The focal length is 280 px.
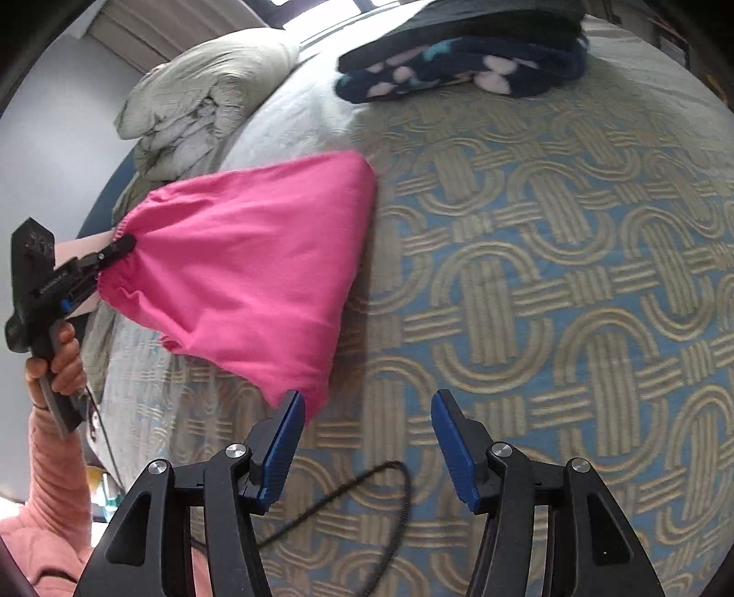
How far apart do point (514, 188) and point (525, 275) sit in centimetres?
7.2

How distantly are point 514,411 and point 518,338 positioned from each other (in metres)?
0.040

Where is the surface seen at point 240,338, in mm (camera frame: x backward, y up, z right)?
(-171, -11, -84)

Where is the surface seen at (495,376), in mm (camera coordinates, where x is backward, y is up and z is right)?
(-139, -29, 67)

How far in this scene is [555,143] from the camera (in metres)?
0.157

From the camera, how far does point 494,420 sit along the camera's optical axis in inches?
5.16

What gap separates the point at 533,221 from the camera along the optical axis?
15.3 centimetres

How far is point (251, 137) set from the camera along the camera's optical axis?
50.1 centimetres

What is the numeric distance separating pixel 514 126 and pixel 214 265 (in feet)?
0.934

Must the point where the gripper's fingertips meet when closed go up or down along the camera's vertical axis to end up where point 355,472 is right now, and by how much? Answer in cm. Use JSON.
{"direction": "down", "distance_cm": 5.7}

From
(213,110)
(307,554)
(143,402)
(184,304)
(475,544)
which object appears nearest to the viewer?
(475,544)

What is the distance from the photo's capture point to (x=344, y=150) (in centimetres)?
28.1

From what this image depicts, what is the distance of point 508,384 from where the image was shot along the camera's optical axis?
0.440 ft

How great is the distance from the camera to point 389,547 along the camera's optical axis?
128 millimetres

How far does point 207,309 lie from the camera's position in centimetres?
19.3

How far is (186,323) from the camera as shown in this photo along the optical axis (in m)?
0.196

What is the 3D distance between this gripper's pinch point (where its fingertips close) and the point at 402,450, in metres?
0.046

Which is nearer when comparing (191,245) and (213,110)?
(191,245)

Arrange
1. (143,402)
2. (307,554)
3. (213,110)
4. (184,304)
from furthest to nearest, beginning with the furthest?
(213,110) → (143,402) → (184,304) → (307,554)

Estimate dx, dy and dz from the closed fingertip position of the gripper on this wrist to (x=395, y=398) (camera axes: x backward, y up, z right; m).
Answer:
(-0.033, -0.009, 0.014)

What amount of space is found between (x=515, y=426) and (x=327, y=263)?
0.492 ft

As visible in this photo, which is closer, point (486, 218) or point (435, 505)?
point (435, 505)

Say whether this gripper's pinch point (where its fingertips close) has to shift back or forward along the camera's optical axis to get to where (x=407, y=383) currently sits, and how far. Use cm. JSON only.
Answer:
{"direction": "forward", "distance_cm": 3.3}

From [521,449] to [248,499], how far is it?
0.412ft

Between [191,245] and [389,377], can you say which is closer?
[389,377]

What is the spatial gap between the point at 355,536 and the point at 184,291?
0.744 ft

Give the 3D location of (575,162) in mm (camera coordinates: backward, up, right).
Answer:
(-145, 120, 154)
